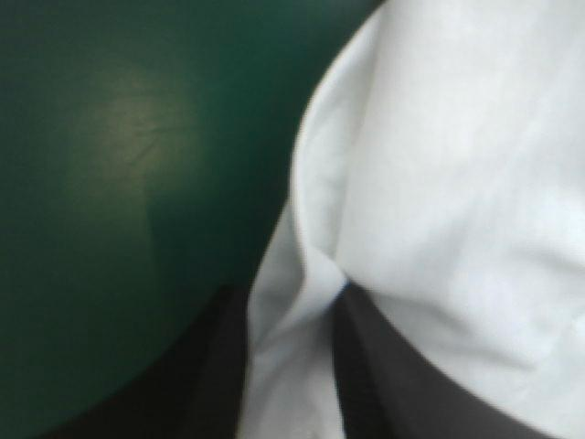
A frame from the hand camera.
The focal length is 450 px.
Query: What's the range from the camera to the surface at 181,353?
Result: 83 millimetres
Query: I need the actual distance from the surface at 509,352 to the surface at 428,263, not the on-screen one.
Result: 37 millimetres
Query: how far away is the surface at 26,141 from the surface at 430,293
Result: 111 millimetres
Query: Where along the depth axis is the surface at 30,141, counting from the camera?
Result: 113 millimetres
Query: What distance separates the surface at 428,263 from the camera?
Result: 121 millimetres
